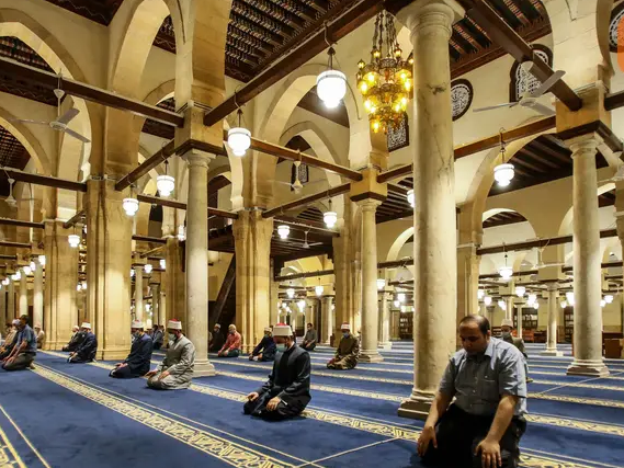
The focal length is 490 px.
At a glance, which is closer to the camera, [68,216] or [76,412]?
[76,412]

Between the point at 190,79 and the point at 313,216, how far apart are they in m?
13.0

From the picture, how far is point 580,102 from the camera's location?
760cm

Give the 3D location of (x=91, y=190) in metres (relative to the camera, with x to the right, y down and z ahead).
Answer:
(-4.79, -0.95, 10.44)

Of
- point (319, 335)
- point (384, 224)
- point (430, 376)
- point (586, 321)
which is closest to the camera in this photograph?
point (430, 376)

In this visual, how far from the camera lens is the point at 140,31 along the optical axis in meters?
10.1

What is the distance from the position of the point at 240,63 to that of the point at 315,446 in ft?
36.4

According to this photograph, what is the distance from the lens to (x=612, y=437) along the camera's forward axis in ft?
12.5

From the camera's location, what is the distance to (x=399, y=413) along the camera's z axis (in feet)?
14.6

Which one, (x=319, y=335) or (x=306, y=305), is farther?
(x=306, y=305)

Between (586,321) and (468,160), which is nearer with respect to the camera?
(586,321)

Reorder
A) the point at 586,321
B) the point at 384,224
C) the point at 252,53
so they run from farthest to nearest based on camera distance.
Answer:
the point at 384,224 > the point at 252,53 > the point at 586,321

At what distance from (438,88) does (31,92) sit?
41.9 feet

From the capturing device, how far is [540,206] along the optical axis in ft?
54.8

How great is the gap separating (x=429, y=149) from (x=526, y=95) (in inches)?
130

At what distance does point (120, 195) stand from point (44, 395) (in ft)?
19.1

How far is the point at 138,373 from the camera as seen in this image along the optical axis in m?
7.45

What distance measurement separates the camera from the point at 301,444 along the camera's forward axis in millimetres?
3499

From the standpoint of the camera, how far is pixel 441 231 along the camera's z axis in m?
4.45

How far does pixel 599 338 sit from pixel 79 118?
11518 mm

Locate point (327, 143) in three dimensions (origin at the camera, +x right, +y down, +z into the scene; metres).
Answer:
(0.46, -2.78, 15.07)

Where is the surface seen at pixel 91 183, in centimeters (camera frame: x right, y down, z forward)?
(-480, -110, 1046)

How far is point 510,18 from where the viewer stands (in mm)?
11632
